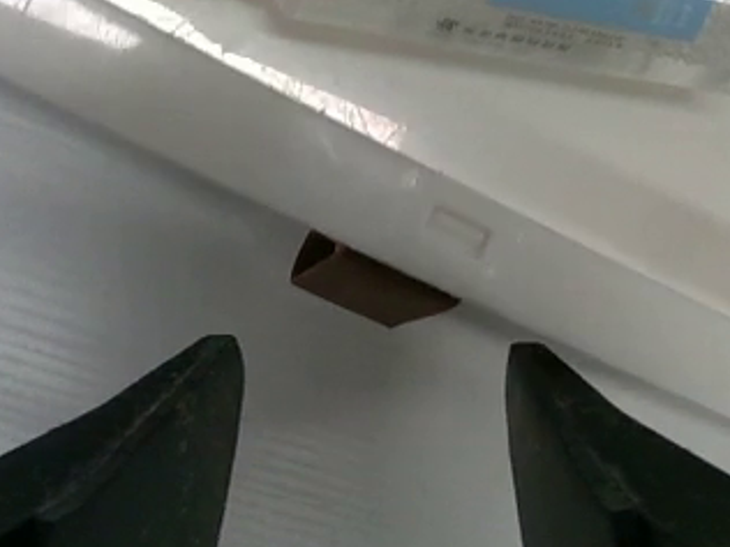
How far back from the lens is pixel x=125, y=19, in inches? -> 4.4 in
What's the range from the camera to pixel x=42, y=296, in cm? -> 18.4 cm
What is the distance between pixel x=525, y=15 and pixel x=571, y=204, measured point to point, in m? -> 0.062 m
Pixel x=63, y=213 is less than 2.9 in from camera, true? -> no
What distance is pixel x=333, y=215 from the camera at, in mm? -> 119 mm
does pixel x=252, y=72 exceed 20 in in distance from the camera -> no
